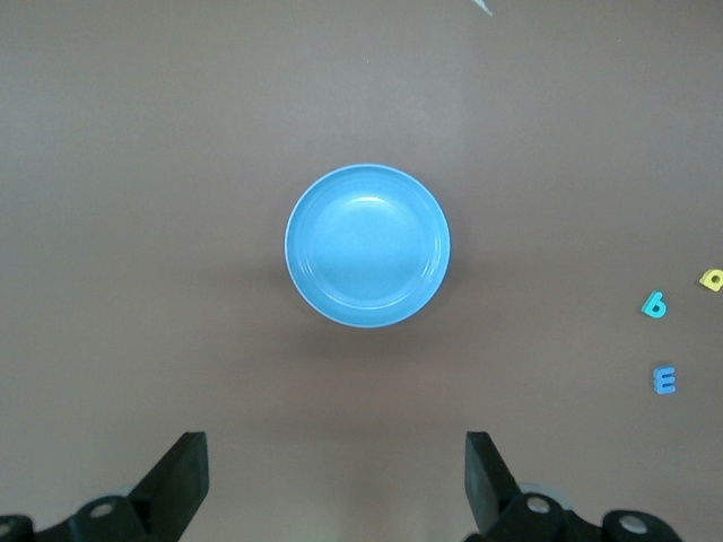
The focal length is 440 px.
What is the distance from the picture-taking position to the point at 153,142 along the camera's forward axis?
0.523 metres

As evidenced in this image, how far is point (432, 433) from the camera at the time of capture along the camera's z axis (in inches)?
23.81

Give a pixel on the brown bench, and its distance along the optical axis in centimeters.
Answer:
[136, 226], 54.6 centimeters

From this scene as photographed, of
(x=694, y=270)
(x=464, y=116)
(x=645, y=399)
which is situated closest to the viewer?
(x=464, y=116)

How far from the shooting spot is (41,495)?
2.090 feet

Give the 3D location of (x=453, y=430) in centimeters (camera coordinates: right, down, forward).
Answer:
(12.2, 21.4, 60.3)

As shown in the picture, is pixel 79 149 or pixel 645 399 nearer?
pixel 79 149

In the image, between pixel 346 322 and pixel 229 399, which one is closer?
pixel 346 322

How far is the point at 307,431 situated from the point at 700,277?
0.552 m

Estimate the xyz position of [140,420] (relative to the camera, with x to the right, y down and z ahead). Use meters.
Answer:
(-0.313, 0.202, 0.607)

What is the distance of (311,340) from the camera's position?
576mm

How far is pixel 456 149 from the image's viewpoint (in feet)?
1.706

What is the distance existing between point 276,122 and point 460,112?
217 mm

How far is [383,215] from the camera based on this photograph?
1.747ft

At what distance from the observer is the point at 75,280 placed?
562 mm

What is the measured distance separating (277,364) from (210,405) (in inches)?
4.49

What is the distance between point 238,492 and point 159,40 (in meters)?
0.603

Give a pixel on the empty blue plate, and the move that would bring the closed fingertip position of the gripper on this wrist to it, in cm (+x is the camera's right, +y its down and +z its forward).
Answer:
(367, 245), offset (1.4, -10.0, 37.6)

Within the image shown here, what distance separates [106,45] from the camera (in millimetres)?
500
